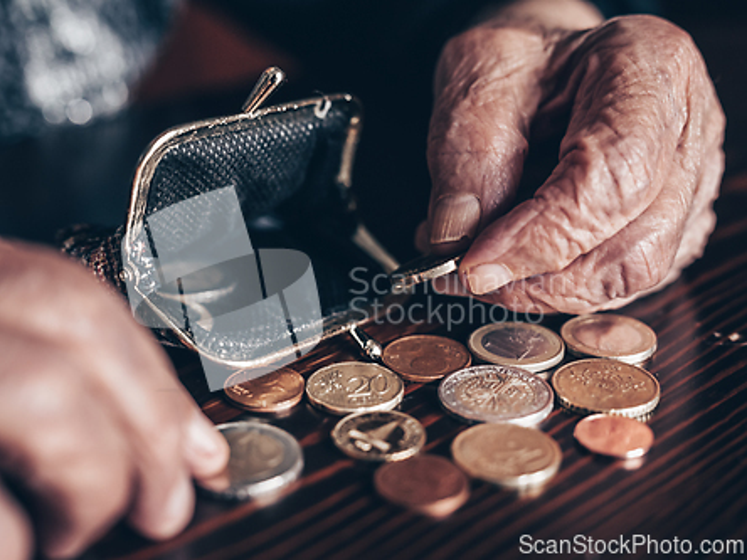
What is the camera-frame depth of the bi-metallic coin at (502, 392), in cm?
31.5
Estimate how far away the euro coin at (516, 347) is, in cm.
33.7
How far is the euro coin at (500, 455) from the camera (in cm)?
29.5
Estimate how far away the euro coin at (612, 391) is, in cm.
31.7
